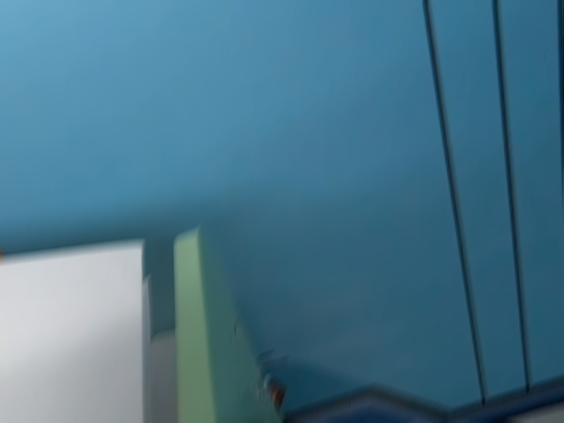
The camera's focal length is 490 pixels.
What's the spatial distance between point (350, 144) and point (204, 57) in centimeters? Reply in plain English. About 11.9cm apart.
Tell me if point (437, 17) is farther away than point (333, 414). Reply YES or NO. NO
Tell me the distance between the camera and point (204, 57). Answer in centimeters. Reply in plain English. It's about 31.9cm away.
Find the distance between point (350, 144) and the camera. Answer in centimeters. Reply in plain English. The camera is 37.6cm from point (350, 144).
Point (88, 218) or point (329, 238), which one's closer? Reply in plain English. Going with point (88, 218).
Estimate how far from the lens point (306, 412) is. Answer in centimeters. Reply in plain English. Around 49.4cm.
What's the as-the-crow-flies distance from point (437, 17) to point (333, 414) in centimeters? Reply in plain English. About 33.0cm, straight-line.
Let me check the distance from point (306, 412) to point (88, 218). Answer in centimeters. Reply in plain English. About 28.2cm, straight-line.
